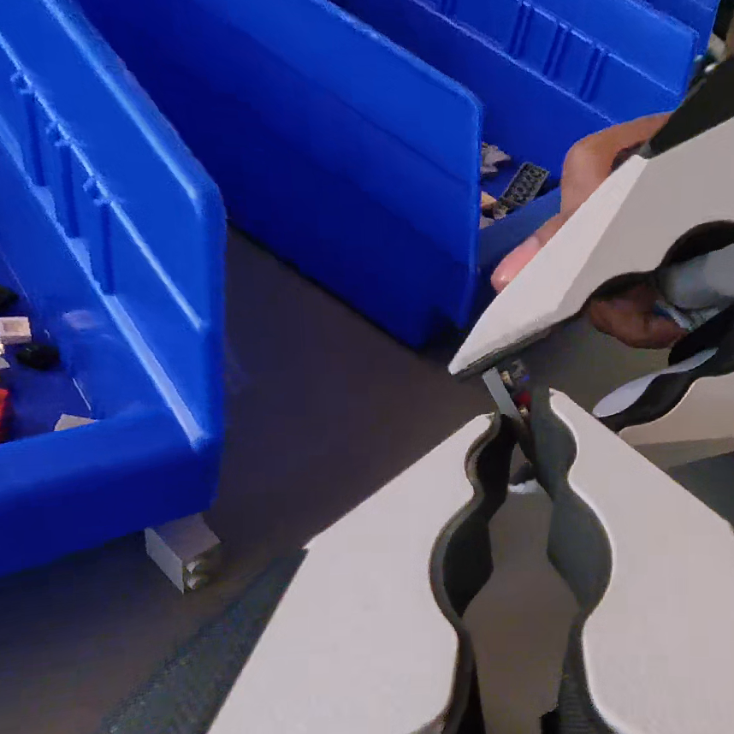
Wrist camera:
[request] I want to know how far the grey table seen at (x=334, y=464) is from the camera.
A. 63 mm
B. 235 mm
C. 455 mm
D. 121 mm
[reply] B.
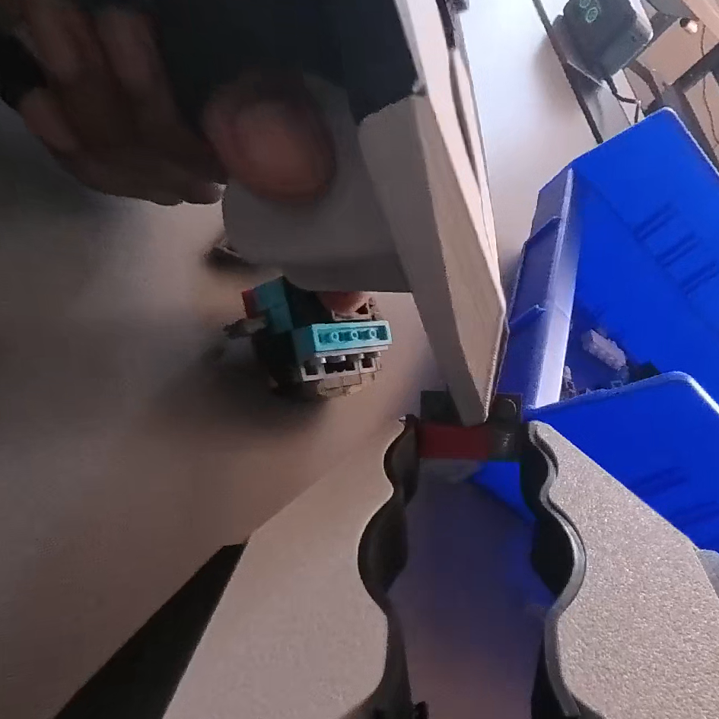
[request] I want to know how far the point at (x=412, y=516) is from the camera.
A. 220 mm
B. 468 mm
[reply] A.
